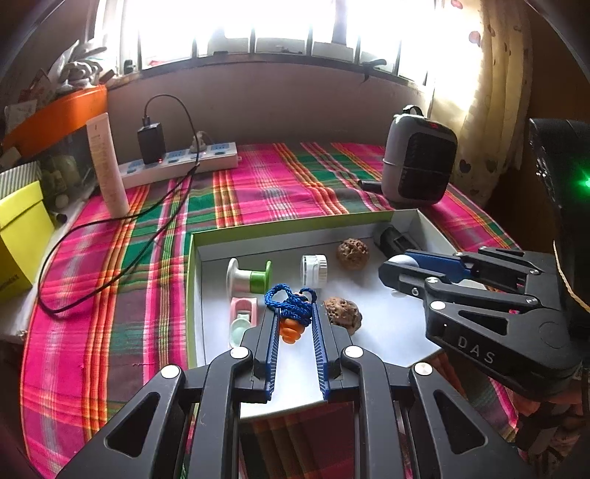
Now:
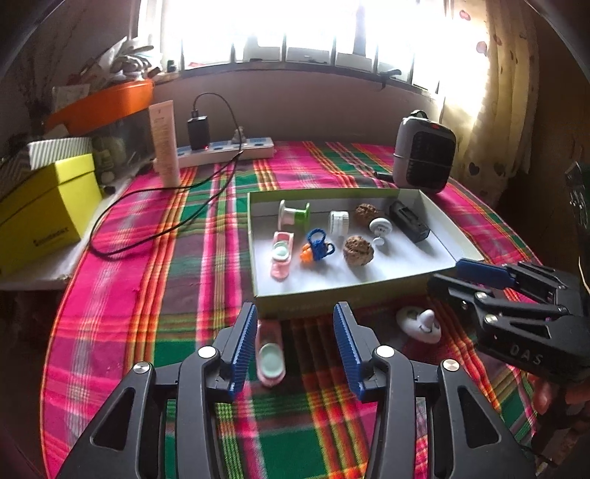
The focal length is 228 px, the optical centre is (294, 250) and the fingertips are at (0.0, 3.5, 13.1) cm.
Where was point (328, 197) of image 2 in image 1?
[300, 230]
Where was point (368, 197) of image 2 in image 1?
[353, 224]
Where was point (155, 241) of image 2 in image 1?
[95, 298]
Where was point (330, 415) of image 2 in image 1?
out of view
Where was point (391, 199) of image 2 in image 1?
[382, 224]
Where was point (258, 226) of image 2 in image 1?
[209, 277]
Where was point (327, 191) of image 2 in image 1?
[299, 222]
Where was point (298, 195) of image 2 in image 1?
[259, 231]
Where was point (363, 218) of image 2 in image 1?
[347, 260]
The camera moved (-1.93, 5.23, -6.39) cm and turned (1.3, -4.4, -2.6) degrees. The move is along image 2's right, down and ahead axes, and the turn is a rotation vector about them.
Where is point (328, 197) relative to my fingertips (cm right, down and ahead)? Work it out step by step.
Same point in image 1: (300, 230)
Lens distortion: small
Corrected for the turn = (300, 230) rotated by (-1.3, 4.4, 2.6) degrees = (318, 236)
Disparity in y = 236 − 197 = 39 px
Pixels from centre = 236 − 250 = -14 px
Depth = (focal length × move down − pixels from centre × move ahead) ÷ disparity = (228 × 5.23 − (-14) × (-6.39)) ÷ 39 = (1192.44 − 89.46) ÷ 39 = 1102.98 ÷ 39 = 28.3 cm
Right of the camera ≈ 4.3 cm
Down from the camera ≈ -6.7 cm
From the fingertips = (right, down, depth) − fingertips = (4.3, -6.7, 28.3) − (0.0, 3.5, 13.1) = (4.3, -10.2, 15.2) cm
If I closed now, would that point be between the fingertips? no
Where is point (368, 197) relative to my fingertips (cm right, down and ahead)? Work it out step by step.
Same point in image 1: (353, 224)
Lens distortion: too large to triangulate
Estimated depth ≈ 28.2 cm
Right of the camera ≈ 9.7 cm
Down from the camera ≈ -7.0 cm
From the fingertips = (right, down, depth) − fingertips = (9.7, -7.0, 28.2) − (0.0, 3.5, 13.1) = (9.7, -10.5, 15.1) cm
If I closed now, would that point be between the fingertips? no
